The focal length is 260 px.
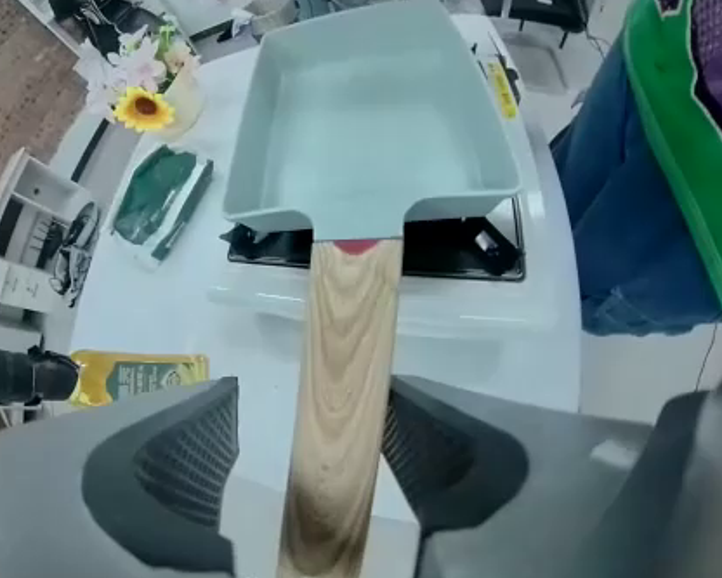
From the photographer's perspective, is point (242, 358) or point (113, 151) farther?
point (113, 151)

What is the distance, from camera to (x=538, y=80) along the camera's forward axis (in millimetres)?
1079

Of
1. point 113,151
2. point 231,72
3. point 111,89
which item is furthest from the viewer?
point 113,151

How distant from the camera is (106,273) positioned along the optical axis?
12.48 inches

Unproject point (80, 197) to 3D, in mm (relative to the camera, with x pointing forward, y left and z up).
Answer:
(1453, 2483, 746)

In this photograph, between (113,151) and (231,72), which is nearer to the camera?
(231,72)

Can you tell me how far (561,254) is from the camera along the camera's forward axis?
9.43 inches

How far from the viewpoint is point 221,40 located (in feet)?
5.593

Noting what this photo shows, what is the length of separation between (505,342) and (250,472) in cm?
28.8

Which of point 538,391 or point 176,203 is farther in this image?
point 176,203

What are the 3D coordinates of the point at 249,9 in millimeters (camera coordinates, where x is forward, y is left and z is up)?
(1105, 707, 1943)

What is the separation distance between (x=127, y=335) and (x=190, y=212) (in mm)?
203

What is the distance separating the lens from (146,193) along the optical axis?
279 mm

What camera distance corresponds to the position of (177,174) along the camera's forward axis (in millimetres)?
287

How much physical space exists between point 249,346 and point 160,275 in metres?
0.176

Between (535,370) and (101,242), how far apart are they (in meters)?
0.661

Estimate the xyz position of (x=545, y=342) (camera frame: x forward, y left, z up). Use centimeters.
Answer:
(24.2, -18.2, -5.6)

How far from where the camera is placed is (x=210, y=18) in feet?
5.200

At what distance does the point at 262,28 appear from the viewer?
3.603ft

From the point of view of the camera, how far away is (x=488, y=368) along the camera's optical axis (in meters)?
0.246

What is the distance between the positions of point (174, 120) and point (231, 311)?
36.1 centimetres

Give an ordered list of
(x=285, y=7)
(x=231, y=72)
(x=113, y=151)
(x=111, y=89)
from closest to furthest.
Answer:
(x=111, y=89) < (x=231, y=72) < (x=285, y=7) < (x=113, y=151)

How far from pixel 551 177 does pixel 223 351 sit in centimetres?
41.3
